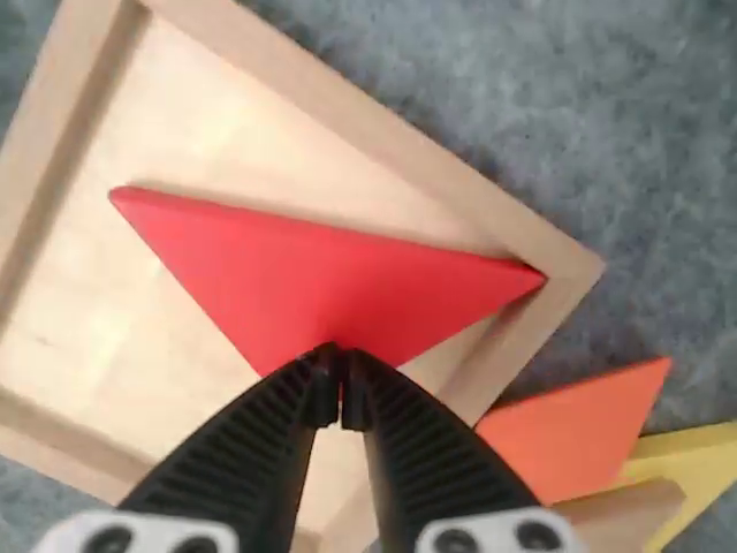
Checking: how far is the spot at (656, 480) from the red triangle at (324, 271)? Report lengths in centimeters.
10.4
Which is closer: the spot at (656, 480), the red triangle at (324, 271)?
red triangle at (324, 271)
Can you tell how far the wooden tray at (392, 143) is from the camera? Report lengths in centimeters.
10.7
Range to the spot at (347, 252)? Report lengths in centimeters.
11.1
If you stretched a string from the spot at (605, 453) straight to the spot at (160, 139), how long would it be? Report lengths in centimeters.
12.9
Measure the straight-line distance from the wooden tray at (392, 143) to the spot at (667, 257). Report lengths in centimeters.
7.3
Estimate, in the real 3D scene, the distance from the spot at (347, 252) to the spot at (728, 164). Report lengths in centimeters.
8.8
